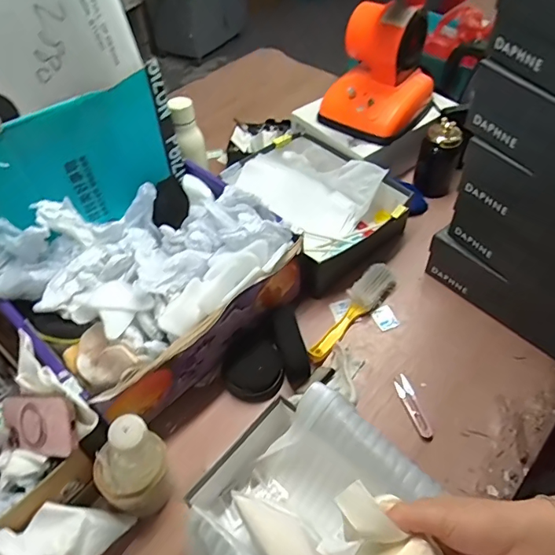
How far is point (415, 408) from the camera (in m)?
0.715
